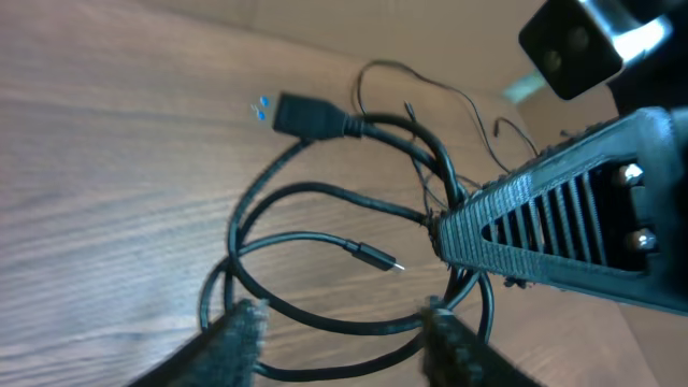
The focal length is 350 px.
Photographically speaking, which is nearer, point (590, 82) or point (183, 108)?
point (590, 82)

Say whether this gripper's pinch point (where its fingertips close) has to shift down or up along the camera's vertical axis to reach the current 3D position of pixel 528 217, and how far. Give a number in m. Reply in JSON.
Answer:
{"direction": "up", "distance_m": 0.026}

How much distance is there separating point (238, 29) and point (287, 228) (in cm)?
30.1

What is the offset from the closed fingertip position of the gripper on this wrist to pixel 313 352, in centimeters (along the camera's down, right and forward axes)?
(12.7, -3.1, 25.9)

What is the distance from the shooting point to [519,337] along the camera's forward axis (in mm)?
538

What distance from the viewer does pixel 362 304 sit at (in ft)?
1.35

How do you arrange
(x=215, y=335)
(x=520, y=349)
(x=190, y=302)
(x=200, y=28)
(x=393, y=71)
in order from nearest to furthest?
1. (x=215, y=335)
2. (x=190, y=302)
3. (x=200, y=28)
4. (x=520, y=349)
5. (x=393, y=71)

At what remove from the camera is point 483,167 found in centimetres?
69.8

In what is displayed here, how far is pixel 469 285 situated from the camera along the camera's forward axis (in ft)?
0.41

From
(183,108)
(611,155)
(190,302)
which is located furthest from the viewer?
(183,108)

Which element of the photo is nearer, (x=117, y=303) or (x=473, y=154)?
(x=117, y=303)

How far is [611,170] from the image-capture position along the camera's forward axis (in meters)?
0.11

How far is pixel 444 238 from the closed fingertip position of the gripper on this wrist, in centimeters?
4.8

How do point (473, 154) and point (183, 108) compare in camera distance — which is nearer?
point (183, 108)

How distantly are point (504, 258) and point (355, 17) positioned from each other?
520mm

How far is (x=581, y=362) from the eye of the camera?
23.49 inches

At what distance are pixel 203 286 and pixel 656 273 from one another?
31.6 centimetres

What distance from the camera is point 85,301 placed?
0.27 meters

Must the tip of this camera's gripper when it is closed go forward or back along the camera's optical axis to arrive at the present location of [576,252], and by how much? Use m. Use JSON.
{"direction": "forward", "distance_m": 0.021}

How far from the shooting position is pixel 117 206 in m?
0.32

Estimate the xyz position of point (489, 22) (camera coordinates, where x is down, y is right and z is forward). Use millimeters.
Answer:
(-316, 265, 637)

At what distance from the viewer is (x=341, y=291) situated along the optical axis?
1.318 feet

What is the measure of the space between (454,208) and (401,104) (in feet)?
1.77

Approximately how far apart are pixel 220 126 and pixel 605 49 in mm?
372

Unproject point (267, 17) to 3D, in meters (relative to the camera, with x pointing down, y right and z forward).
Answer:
(-0.251, -0.111, 0.496)

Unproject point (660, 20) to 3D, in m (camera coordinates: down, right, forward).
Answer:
(-0.059, 0.108, 0.119)

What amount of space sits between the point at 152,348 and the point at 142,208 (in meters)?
0.12
